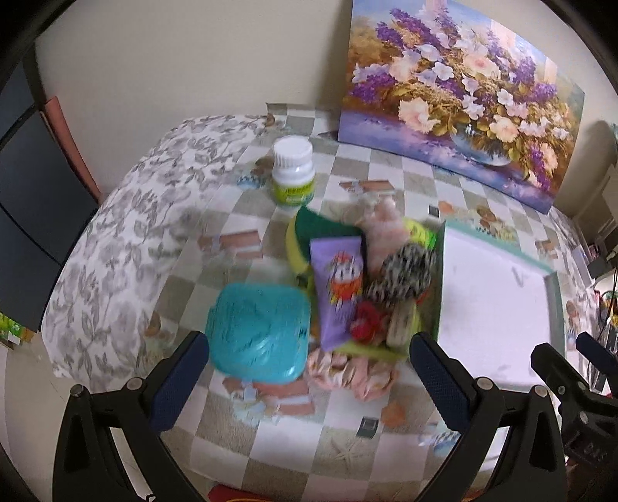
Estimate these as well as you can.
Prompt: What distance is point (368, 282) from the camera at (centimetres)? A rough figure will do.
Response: 24 cm

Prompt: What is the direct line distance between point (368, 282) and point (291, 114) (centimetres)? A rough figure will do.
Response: 44 cm

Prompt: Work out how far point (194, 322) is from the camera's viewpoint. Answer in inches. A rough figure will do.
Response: 11 in

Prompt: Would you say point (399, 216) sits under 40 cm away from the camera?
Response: yes

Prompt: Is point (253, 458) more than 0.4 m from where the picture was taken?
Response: no

